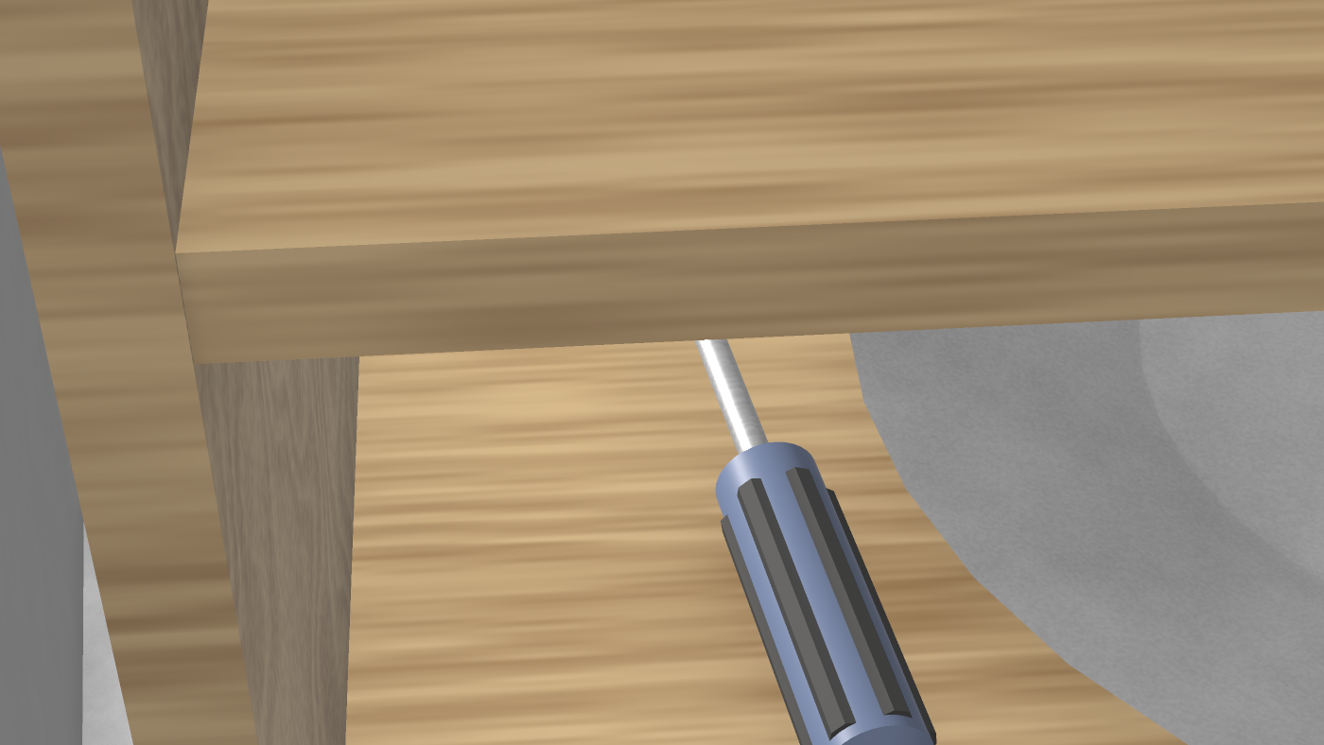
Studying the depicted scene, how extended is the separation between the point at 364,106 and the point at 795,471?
0.162 metres

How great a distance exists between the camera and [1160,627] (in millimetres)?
355

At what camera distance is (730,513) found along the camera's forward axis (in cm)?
37.5

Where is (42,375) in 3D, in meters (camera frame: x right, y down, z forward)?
(-0.401, 0.002, 1.553)

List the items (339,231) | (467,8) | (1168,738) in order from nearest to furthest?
(339,231)
(467,8)
(1168,738)

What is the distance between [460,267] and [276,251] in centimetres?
1.6

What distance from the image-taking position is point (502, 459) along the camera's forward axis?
0.401 m

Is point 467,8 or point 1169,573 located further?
point 1169,573

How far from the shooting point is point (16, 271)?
1.487 metres

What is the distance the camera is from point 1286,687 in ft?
1.137

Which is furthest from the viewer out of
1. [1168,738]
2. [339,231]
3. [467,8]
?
[1168,738]

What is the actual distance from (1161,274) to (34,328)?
1.400 m

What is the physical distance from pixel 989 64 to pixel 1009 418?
16.8 cm

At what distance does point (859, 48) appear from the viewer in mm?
231

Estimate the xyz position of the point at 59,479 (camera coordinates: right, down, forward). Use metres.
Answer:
(-0.396, 0.071, 1.579)

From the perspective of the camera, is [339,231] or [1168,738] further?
[1168,738]

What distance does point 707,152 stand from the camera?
8.59 inches

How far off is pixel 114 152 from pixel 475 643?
0.596ft

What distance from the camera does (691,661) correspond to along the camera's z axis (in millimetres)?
367

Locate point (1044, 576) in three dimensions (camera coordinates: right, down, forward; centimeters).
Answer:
(5.8, 3.1, 36.1)

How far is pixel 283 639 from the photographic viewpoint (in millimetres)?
277

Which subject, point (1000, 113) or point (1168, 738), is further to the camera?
point (1168, 738)

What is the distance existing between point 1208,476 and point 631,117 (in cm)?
19.7
